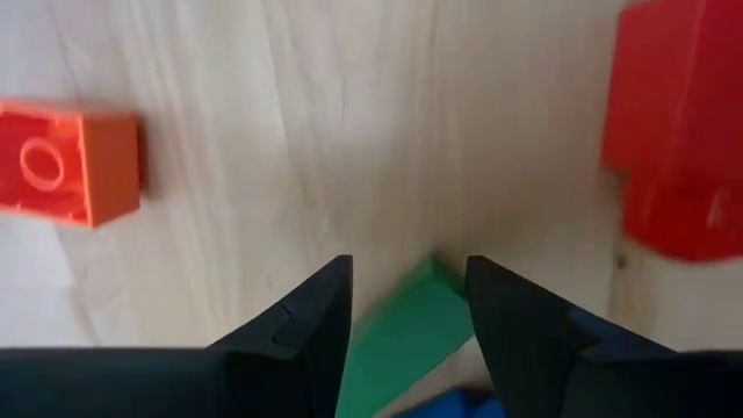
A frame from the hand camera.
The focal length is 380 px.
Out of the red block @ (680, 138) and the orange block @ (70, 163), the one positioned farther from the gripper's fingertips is the orange block.
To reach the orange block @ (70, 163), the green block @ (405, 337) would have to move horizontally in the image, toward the left.
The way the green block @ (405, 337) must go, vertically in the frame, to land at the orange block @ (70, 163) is up.
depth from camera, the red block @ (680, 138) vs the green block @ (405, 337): closer
